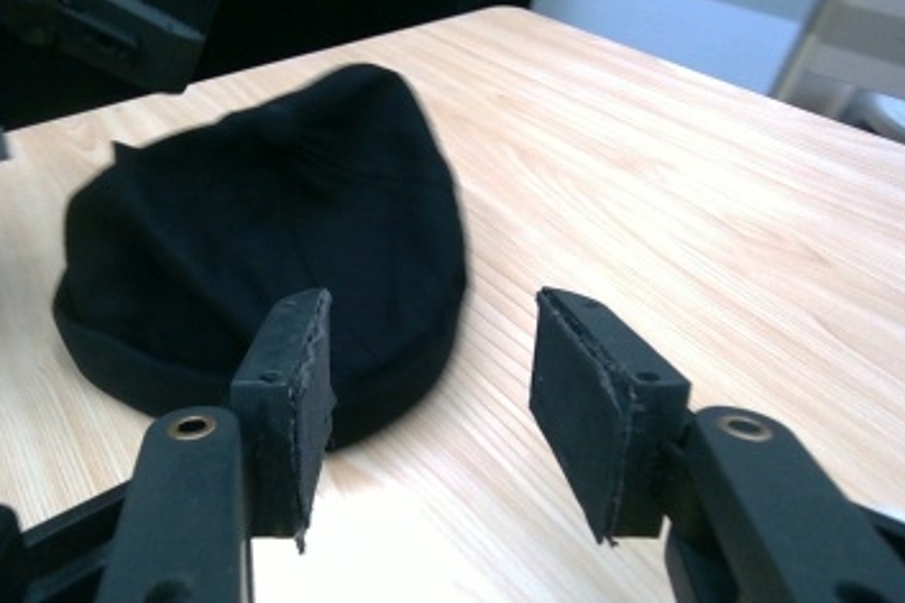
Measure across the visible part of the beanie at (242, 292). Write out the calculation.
True span ≈ 17.1 cm
Endpoints: (71, 350), (461, 218)
Span in pixels = √((461 - 71)² + (350 - 218)²) = 412 px
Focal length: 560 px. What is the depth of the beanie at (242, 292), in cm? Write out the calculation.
Depth = focal length · true span / span in pixels = 560 · 17.1 / 412 = 23.2 cm
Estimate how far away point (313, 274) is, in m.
0.228
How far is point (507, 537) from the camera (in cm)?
19.0
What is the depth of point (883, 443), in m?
0.220
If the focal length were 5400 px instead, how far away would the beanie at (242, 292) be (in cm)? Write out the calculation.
Depth = focal length · true span / span in pixels = 5400 · 17.1 / 412 = 224.1 cm
